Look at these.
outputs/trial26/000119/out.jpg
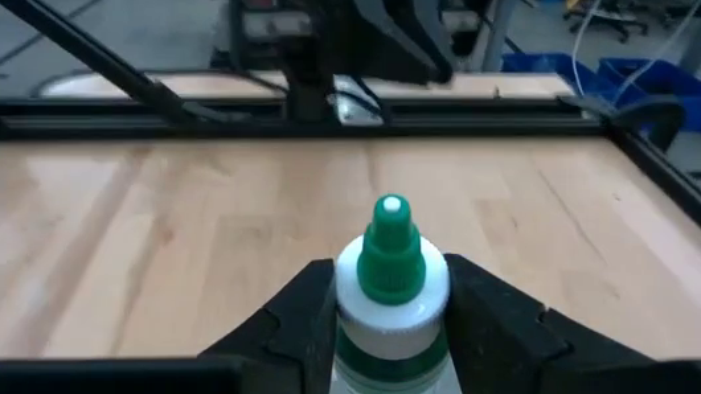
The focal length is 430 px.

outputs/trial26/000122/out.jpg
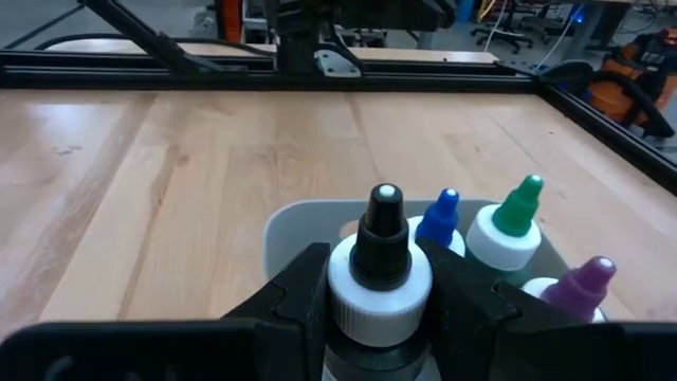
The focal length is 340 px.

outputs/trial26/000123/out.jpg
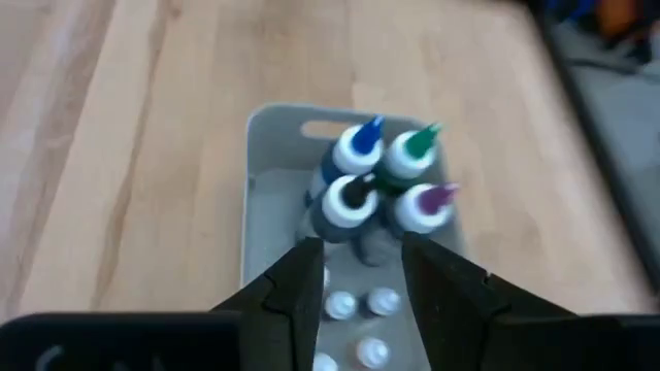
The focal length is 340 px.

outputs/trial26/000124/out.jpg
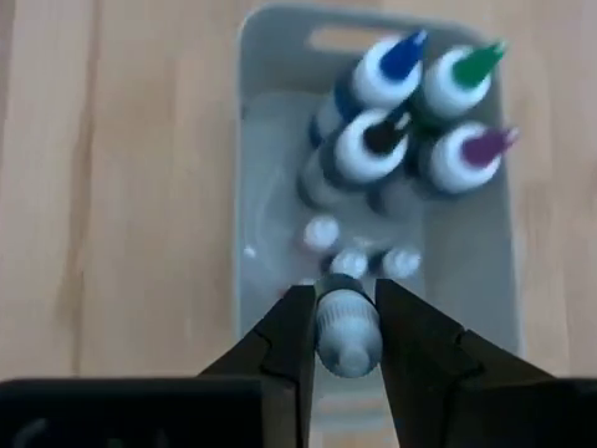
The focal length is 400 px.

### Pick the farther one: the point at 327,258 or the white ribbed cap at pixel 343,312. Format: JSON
{"answer": "point at 327,258"}

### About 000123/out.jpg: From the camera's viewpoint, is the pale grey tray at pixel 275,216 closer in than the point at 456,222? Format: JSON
{"answer": false}

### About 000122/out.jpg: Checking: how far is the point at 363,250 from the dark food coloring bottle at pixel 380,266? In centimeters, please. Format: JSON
{"answer_cm": 0.5}

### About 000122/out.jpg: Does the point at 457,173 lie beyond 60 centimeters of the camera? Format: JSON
{"answer": false}

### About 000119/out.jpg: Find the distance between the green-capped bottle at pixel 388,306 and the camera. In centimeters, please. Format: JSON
{"answer_cm": 8.8}

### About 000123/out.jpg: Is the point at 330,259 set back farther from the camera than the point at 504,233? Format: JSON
{"answer": false}

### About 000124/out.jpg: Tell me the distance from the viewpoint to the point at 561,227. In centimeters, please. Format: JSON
{"answer_cm": 29.9}

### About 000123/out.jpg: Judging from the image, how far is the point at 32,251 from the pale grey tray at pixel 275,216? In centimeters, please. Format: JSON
{"answer_cm": 16.3}

